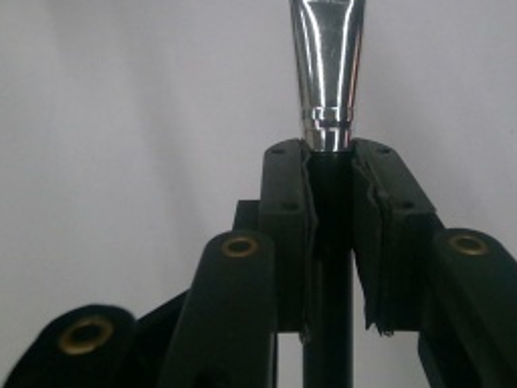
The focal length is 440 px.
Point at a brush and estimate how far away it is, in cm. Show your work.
Position in the image: (326, 57)
Opposite edges: (293, 28), (362, 28)
Size in the image = 362 - 293 = 69 px
Real size: about 1.3 cm
Distance = focal length * real size / size in the image = 440 * 1.3 / 69 = 8.3 cm
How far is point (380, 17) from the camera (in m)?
0.247
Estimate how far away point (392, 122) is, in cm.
22.5
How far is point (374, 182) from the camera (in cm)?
8.1
